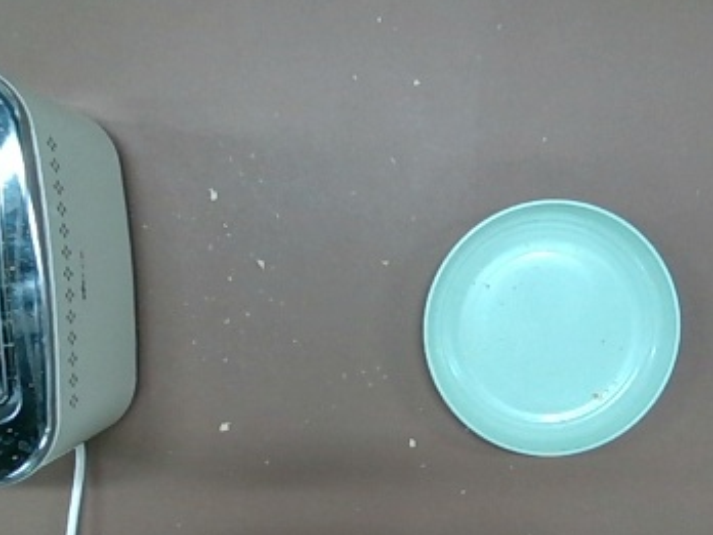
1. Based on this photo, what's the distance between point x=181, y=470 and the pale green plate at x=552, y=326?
The pale green plate at x=552, y=326 lies at a distance from point x=181, y=470 of about 31.9 cm.
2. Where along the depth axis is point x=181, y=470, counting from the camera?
Point x=181, y=470 is at a depth of 63.7 cm.
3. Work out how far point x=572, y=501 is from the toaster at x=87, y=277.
As the crow flies, point x=572, y=501 to the toaster at x=87, y=277 is 41.1 cm.
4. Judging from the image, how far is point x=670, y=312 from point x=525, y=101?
Point x=525, y=101 lies at a distance from point x=670, y=312 of about 20.0 cm.
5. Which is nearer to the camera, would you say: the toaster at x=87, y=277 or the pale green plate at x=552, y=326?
The toaster at x=87, y=277 and the pale green plate at x=552, y=326 differ in depth, and the closer of them is the toaster.
